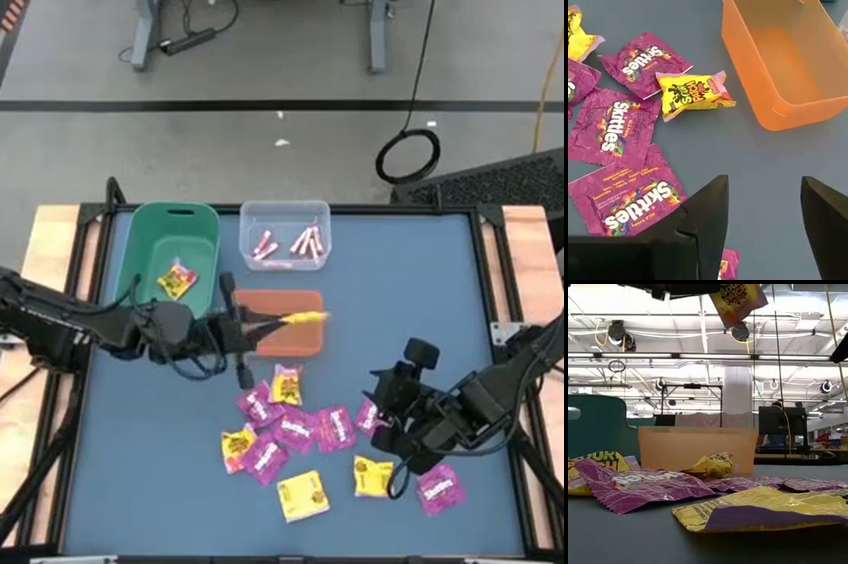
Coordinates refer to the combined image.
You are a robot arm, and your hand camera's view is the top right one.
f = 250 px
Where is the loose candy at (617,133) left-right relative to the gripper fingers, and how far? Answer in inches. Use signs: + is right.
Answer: -5.2
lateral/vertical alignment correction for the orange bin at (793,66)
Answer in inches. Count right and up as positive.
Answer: 2.3, 1.1
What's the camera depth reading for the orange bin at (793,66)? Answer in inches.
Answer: 14.0
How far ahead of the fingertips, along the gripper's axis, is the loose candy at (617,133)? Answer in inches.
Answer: 5.2
